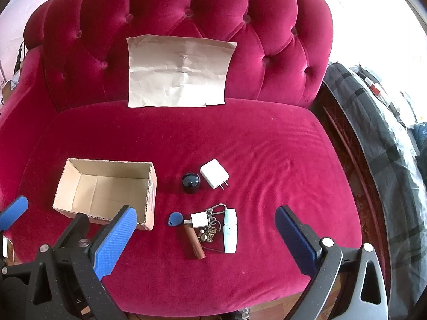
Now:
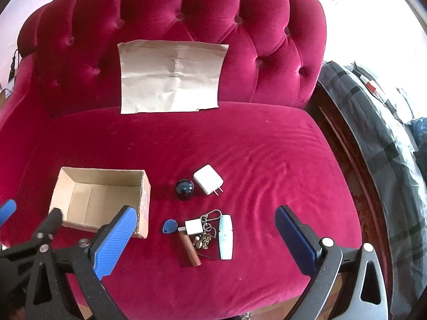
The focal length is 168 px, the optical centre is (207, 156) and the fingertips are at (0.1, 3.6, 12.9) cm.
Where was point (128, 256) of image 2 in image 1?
[132, 249]
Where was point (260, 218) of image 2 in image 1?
[263, 213]
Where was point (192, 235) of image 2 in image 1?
[197, 228]
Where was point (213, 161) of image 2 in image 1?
[219, 156]
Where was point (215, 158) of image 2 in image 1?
[220, 153]
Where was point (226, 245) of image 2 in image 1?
[231, 238]
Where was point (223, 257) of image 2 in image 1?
[227, 250]
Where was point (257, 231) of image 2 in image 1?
[261, 226]
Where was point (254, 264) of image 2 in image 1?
[256, 259]
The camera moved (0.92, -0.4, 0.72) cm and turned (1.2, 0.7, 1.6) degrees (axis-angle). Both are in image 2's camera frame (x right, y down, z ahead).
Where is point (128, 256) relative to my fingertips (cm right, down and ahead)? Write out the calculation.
Match in image 1: (132, 249)
Lens distortion: too large to triangulate
Depth ≈ 26.5 cm
Right of the camera ≈ -15.8 cm
Down from the camera ≈ 20.0 cm
From the fingertips = (right, down, depth) - fingertips = (-15.8, 20.0, 26.5) - (0.1, 3.6, 12.9) = (-15.9, 16.4, 13.6) cm
Between the fingers? no
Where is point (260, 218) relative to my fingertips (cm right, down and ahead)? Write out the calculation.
Match in image 1: (263, 213)
Lens distortion: small
With the camera's turn undone = (263, 213) rotated by (-1.2, -0.7, -1.6) degrees = (263, 215)
Disparity in x = 263 - 260 = 3 px, too small to triangulate
Depth ≈ 32.3 cm
Right of the camera ≈ 11.1 cm
Down from the camera ≈ 13.0 cm
From the fingertips = (right, down, depth) - fingertips = (11.1, 13.0, 32.3) - (0.1, 3.6, 12.9) = (11.0, 9.4, 19.4) cm
Between the fingers? no
